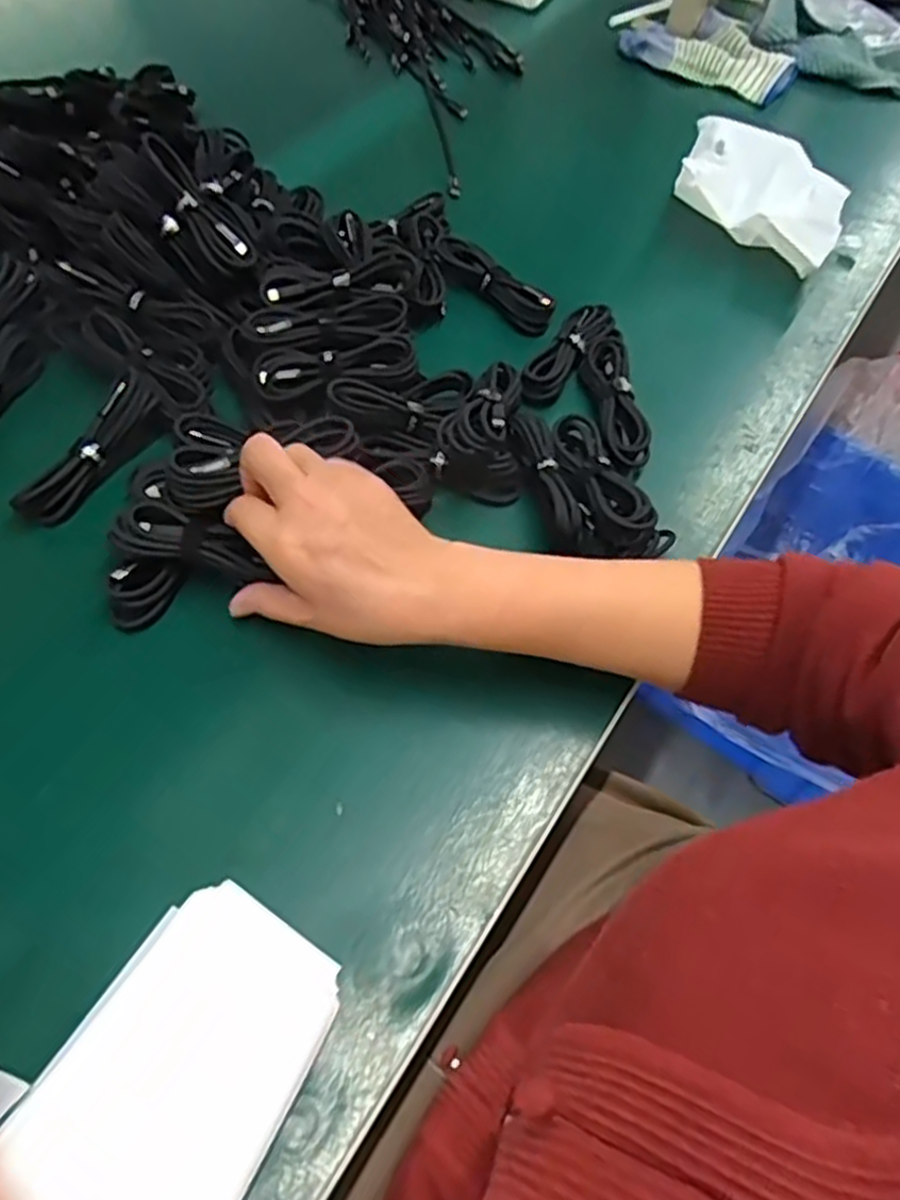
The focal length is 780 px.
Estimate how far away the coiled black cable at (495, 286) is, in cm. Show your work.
Edge pixels: (434, 246), (549, 324)
Real span: about 10.9 cm
Span in the image = sqrt((549 - 434)^2 + (324 - 246)^2) = 139 px
Depth = focal length * real span / span in the image = 780 * 10.9 / 139 = 61.2 cm
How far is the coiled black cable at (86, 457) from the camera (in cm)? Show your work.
Edge pixels: (159, 386), (33, 524)
Real span: about 11.6 cm
Span in the image = sqrt((159 - 33)^2 + (524 - 386)^2) = 187 px
Depth = focal length * real span / span in the image = 780 * 11.6 / 187 = 48.4 cm
